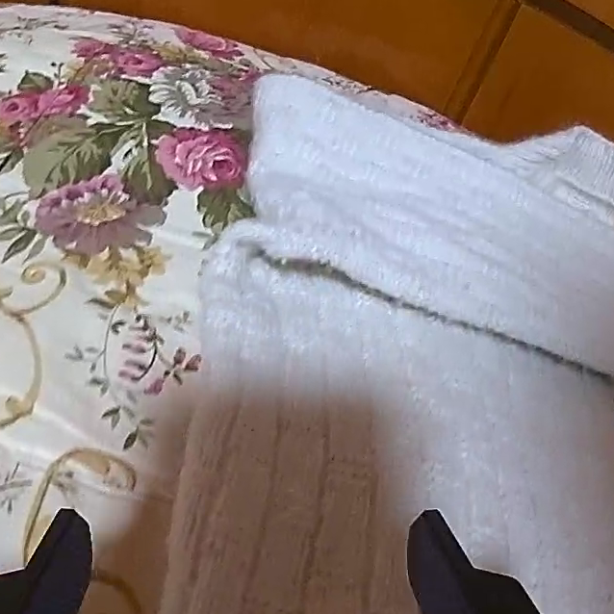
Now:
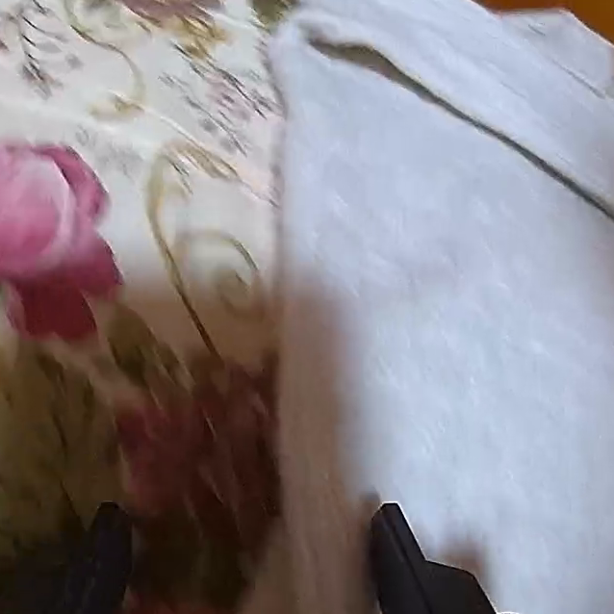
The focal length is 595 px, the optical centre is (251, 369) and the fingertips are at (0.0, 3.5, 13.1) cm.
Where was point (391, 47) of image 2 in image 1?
[341, 253]
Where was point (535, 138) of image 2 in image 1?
[525, 323]
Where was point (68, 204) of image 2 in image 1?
out of view
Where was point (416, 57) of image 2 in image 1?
[375, 255]
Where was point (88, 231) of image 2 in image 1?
out of view
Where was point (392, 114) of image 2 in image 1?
[338, 341]
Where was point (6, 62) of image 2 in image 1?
out of view
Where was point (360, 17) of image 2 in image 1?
[302, 222]
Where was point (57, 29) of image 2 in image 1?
out of view
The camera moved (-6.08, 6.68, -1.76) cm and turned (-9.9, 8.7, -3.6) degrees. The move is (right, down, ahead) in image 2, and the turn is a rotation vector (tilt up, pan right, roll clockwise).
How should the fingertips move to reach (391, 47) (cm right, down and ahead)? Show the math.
In image 1: (341, 253)
Lens distortion: too large to triangulate
Depth ≈ 25.2 cm
Right of the camera ≈ 6.8 cm
Down from the camera ≈ -15.6 cm
From the fingertips = (right, down, depth) - fingertips = (6.8, -15.6, 25.2) - (0.0, 3.5, 13.1) = (6.8, -19.1, 12.1) cm
Between the fingers? no
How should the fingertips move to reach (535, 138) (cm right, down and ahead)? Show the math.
In image 1: (525, 323)
Lens distortion: too large to triangulate
Depth ≈ 27.3 cm
Right of the camera ≈ 15.1 cm
Down from the camera ≈ -12.3 cm
From the fingertips = (right, down, depth) - fingertips = (15.1, -12.3, 27.3) - (0.0, 3.5, 13.1) = (15.1, -15.8, 14.2) cm
Between the fingers? no
